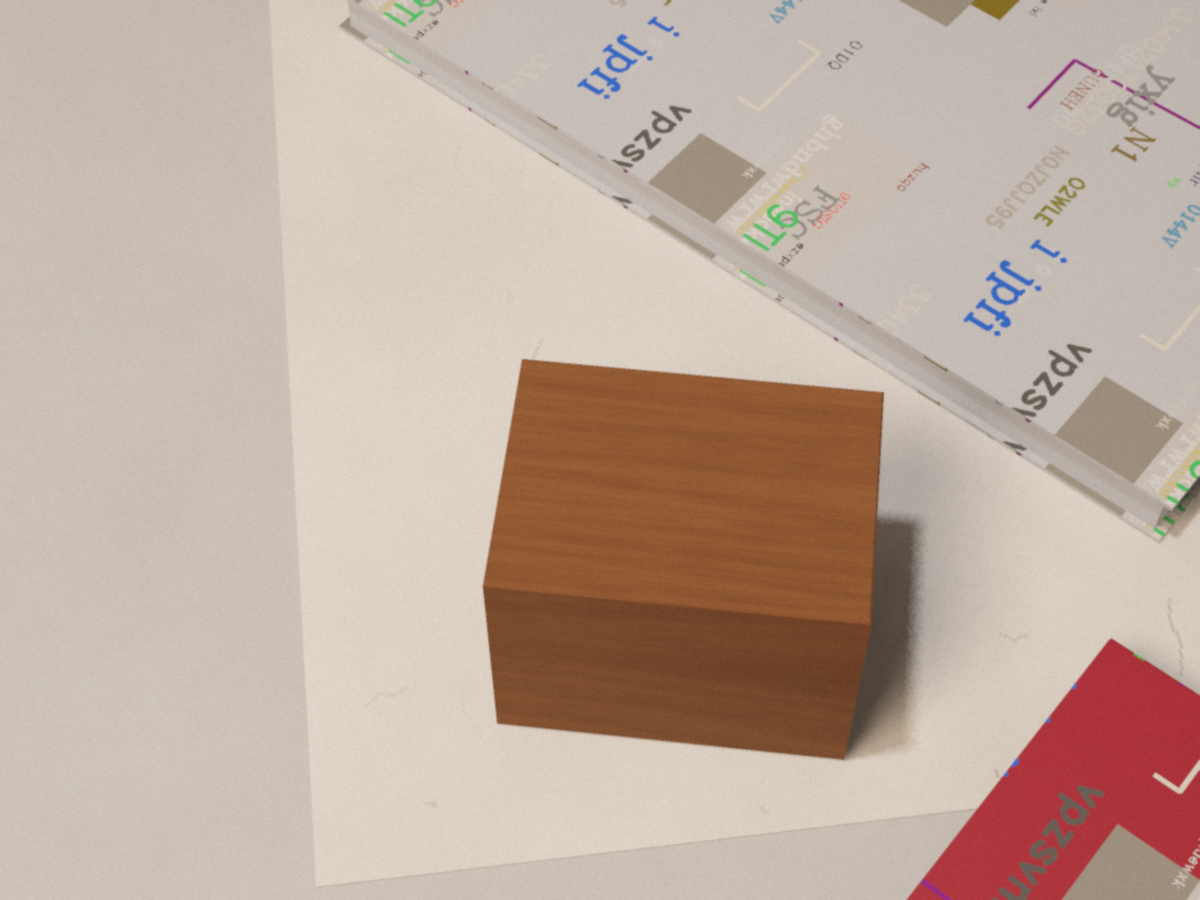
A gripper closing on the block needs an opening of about 0.057 metres.
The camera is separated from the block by 0.315 metres.
